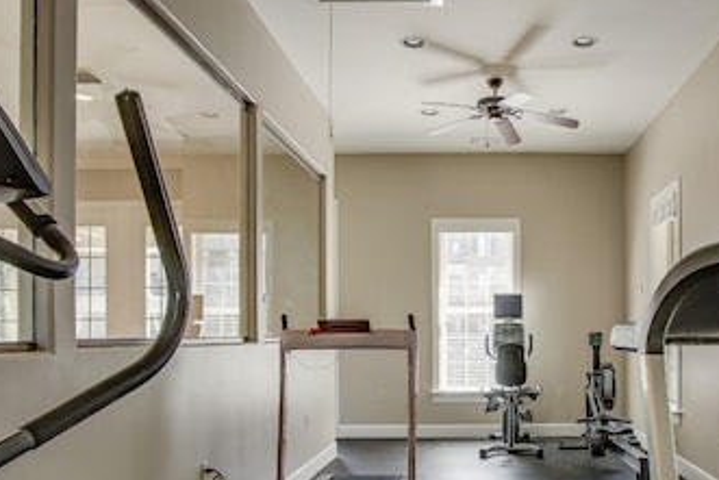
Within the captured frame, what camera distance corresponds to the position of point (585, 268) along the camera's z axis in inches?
258

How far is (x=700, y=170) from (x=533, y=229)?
2.54 m

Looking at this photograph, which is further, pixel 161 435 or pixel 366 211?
pixel 366 211

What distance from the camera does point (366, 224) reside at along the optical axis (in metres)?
7.01

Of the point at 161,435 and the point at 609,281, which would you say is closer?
the point at 161,435

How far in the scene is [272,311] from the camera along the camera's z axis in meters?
4.84

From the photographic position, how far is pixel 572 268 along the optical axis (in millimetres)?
6593

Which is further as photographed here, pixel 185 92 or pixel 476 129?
pixel 476 129

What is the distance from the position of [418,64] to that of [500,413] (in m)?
3.76

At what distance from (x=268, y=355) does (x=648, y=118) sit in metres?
3.93

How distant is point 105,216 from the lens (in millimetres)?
3037

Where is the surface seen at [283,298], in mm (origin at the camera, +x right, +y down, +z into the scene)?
(-567, 482, 5173)

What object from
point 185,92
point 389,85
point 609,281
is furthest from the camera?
point 609,281

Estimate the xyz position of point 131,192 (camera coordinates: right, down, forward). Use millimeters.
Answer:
(-1024, -203, 3217)

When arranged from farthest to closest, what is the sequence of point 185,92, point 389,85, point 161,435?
point 389,85
point 185,92
point 161,435

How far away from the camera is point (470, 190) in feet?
22.6

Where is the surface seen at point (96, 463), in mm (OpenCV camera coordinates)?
(-914, 807, 2382)

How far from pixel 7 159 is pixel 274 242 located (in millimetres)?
4184

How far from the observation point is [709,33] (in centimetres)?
391

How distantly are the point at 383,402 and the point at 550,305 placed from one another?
6.87 ft

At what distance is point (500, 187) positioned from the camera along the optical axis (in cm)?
683

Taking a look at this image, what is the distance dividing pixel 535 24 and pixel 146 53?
2.27 m

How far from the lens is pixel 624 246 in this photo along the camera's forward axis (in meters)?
6.48
